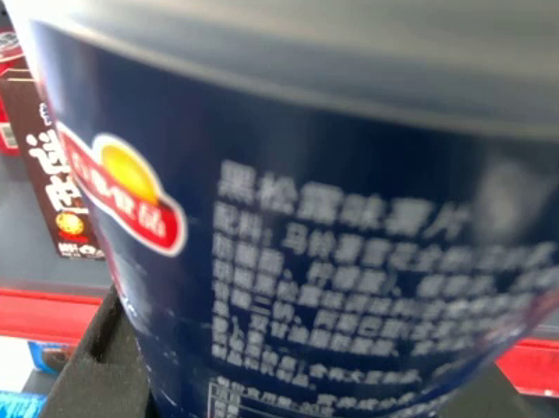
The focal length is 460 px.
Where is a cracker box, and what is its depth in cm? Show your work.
Location: (66, 215)
Edge pixels: (12, 68), (81, 256)
Apparent size = √((81 − 12)² + (256 − 68)²) = 200 px
True size ≈ 14.5 cm
Distance from the camera = focal length × true size ÷ apparent size = 460 × 14.5 ÷ 200 = 33.4 cm
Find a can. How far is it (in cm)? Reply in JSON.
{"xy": [335, 284], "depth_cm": 4.3}
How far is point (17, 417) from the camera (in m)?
0.60
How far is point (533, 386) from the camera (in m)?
0.31
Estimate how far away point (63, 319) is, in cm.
34.9
